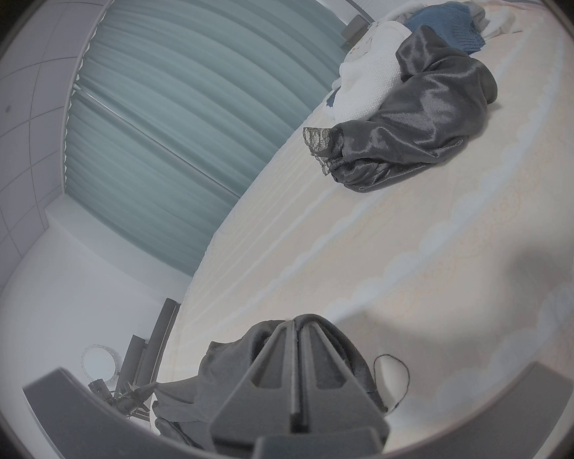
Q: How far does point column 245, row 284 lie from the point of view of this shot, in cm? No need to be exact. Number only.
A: 29
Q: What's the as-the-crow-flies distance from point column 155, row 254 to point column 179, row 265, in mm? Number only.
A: 365
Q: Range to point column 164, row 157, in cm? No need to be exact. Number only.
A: 131
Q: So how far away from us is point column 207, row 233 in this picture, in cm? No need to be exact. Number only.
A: 183
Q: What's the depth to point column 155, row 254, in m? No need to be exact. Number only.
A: 1.99
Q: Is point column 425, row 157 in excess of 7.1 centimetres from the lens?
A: yes
